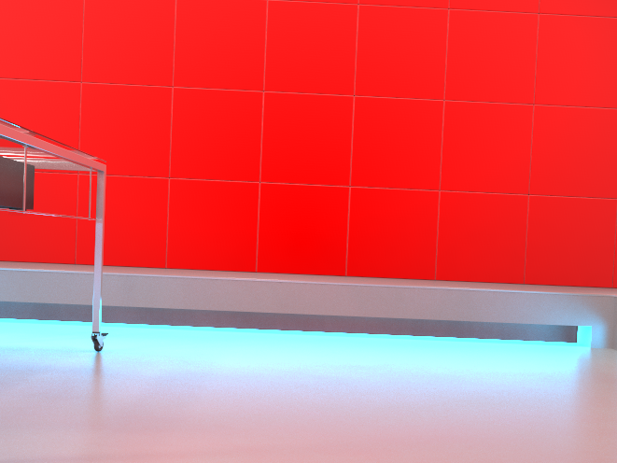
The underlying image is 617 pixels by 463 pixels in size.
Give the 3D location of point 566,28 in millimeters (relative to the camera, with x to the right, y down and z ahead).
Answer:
(1426, -1121, 4626)

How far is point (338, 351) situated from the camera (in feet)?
10.8

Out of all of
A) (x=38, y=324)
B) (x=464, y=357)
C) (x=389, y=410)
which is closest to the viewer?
(x=389, y=410)

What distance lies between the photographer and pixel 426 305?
380cm

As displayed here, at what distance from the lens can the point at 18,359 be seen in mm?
2735

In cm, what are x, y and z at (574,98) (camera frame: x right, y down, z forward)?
(148, -74, 462)

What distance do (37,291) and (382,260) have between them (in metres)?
1.84

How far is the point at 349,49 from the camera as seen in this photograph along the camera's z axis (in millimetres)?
4615

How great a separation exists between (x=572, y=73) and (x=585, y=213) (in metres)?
0.78

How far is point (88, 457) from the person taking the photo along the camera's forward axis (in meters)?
1.57

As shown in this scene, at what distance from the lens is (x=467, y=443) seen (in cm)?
181

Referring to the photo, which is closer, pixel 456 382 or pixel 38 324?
pixel 456 382

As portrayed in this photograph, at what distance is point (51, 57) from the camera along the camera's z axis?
460 cm

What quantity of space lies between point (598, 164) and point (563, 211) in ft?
1.07

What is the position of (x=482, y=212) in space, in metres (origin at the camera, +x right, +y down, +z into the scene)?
(0.97, -0.11, 4.61)

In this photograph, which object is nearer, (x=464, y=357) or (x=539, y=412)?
(x=539, y=412)

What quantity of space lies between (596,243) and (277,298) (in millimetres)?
1951

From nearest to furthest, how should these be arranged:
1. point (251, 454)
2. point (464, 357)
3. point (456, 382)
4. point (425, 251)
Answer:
point (251, 454)
point (456, 382)
point (464, 357)
point (425, 251)

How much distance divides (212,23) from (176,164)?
794 millimetres

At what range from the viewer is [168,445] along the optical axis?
1.69m

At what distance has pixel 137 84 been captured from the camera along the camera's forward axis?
4.61 meters

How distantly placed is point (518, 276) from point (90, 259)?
238 centimetres

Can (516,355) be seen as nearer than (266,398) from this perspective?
No
